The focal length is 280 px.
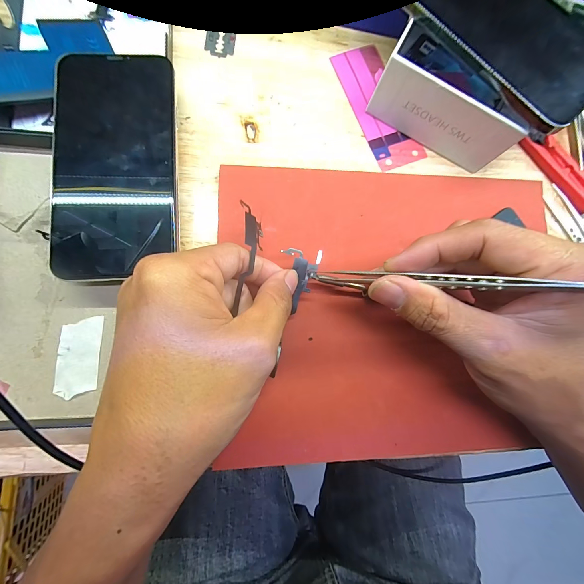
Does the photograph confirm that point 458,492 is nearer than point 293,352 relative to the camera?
No

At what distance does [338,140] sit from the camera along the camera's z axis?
0.21 m

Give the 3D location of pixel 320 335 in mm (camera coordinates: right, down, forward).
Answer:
(19, 29, 186)

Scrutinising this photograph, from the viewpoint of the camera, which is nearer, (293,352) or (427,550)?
(293,352)

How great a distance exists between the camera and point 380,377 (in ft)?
0.61

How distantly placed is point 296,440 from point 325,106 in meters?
0.24

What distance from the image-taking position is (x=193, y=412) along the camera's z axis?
0.337ft

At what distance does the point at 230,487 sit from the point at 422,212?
1.016 feet

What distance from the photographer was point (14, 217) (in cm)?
17.6

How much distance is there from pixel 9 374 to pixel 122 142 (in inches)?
6.01

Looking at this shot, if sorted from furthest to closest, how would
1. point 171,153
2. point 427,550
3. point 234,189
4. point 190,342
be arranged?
point 427,550
point 234,189
point 171,153
point 190,342

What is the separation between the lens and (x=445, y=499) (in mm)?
301

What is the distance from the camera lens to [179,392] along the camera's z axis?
10.3 cm

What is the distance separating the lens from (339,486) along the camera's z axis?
36.0 centimetres

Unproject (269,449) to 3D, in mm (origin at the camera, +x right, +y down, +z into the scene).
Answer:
(-14, 97, 173)

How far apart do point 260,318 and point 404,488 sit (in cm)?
29.8

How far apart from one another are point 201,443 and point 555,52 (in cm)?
29.3

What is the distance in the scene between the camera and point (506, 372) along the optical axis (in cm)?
12.5

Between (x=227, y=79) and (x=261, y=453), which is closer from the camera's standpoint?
(x=261, y=453)

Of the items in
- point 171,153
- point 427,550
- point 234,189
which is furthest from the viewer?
point 427,550

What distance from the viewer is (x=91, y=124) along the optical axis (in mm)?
164

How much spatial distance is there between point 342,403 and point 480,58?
22.9 centimetres

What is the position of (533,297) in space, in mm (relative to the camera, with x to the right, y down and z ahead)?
(108, 2, 124)
